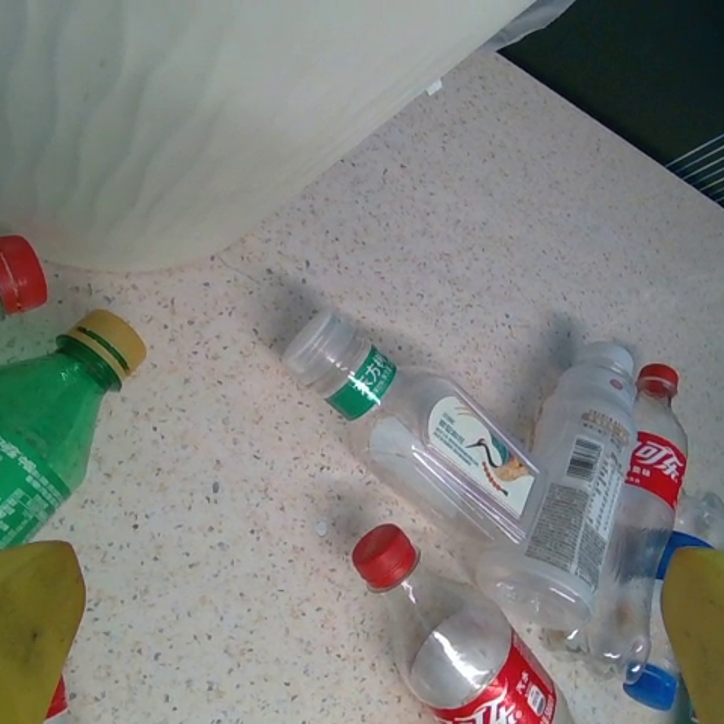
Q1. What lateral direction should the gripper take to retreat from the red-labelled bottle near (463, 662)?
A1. left

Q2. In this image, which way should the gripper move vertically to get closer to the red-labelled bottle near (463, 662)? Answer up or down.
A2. down

